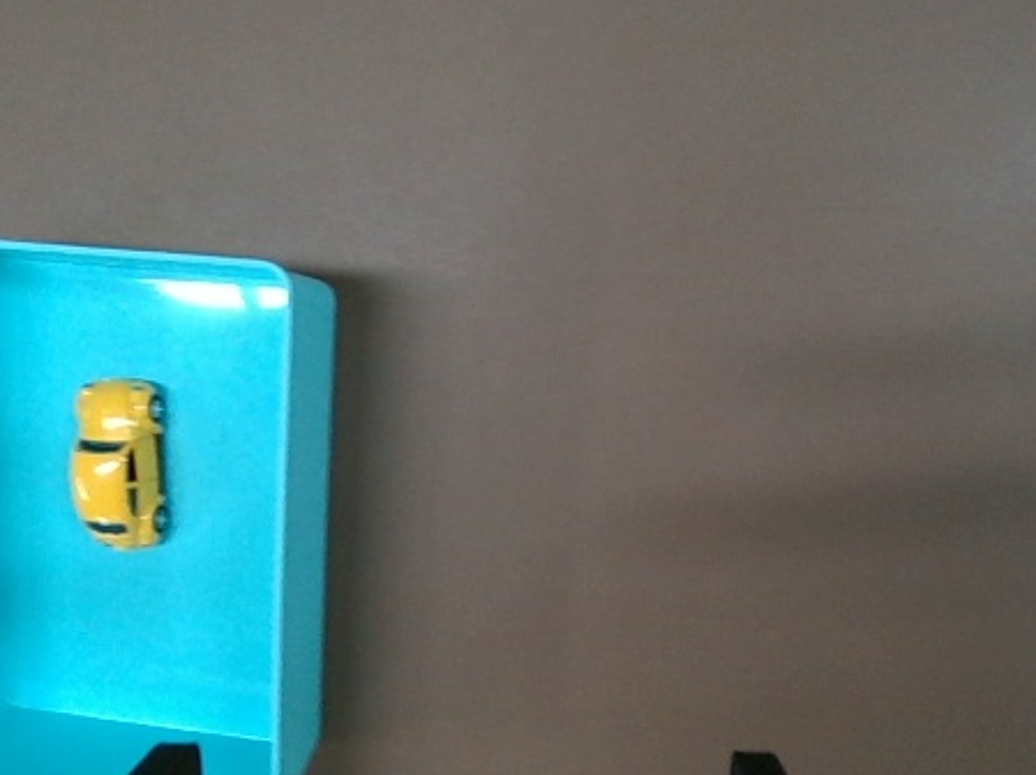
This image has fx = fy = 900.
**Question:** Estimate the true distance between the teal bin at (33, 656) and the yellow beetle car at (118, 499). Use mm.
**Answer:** 154 mm

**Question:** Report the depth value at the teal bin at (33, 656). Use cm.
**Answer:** 59.6 cm

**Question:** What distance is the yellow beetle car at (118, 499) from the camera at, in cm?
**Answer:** 53.1 cm

